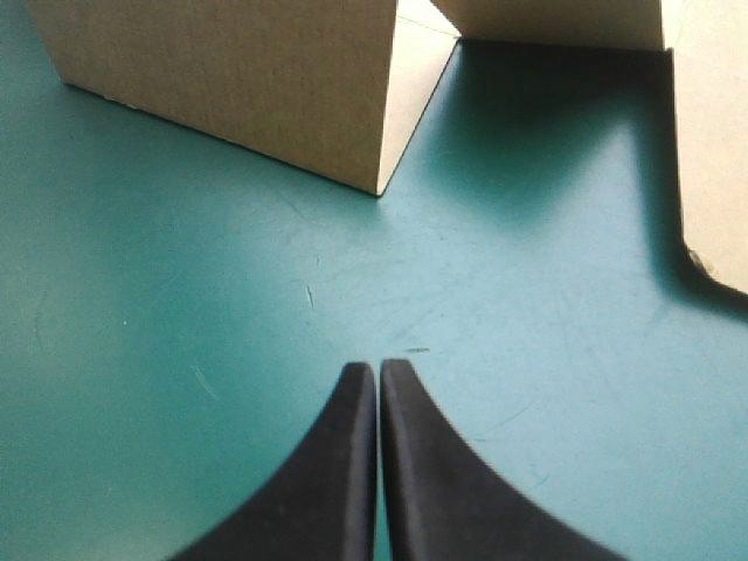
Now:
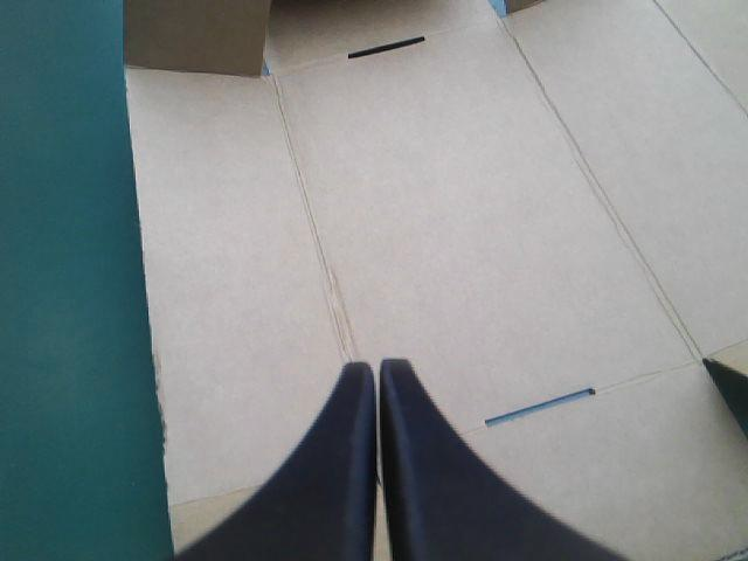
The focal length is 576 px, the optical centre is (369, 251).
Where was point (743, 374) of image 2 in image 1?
out of view
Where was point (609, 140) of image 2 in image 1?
out of view
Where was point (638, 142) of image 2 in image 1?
out of view
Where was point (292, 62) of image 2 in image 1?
out of view
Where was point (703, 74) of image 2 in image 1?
out of view
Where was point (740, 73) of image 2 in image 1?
out of view
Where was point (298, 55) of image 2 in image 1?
out of view
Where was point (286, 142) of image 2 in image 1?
out of view
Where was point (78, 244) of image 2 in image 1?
out of view
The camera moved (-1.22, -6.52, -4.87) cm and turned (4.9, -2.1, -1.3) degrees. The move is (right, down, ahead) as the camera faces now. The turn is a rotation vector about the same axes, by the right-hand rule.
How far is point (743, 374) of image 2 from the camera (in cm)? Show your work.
In image 1: out of view, so can't triangulate
Depth ≈ 30.1 cm
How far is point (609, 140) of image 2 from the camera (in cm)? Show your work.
In image 1: out of view, so can't triangulate
Depth ≈ 38.6 cm
